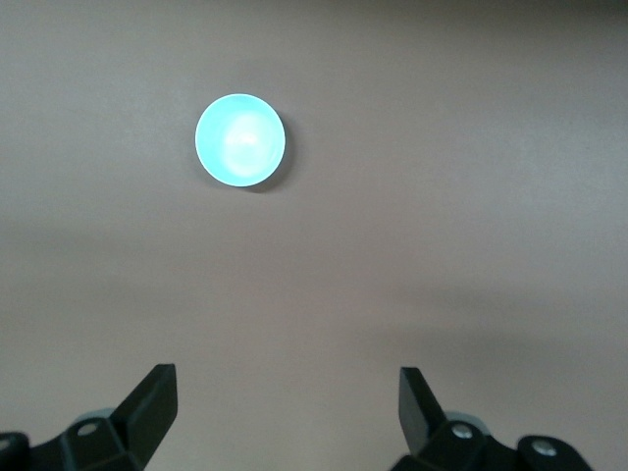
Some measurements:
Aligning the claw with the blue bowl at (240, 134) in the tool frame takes 9.2 centimeters to the left and 15.9 centimeters up.
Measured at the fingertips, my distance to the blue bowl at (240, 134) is 43.4 centimeters.
